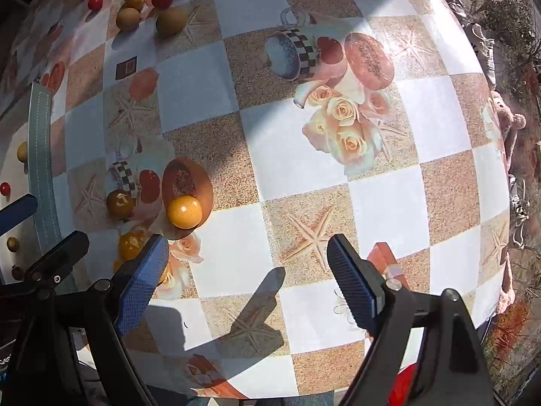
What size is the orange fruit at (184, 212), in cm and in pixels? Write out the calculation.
True size: about 2.5 cm
Edges: (167, 217), (202, 208)
Size in pixels = sqrt((202 - 167)^2 + (217 - 208)^2) = 36 px
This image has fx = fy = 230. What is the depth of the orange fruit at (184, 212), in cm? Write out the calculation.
Depth = focal length * true size / size in pixels = 230 * 2.5 / 36 = 16.0 cm
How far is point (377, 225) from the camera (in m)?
0.143
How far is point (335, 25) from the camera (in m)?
0.151
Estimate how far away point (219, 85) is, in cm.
16.5
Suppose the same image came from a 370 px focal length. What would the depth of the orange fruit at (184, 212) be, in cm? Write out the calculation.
Depth = focal length * true size / size in pixels = 370 * 2.5 / 36 = 25.7 cm
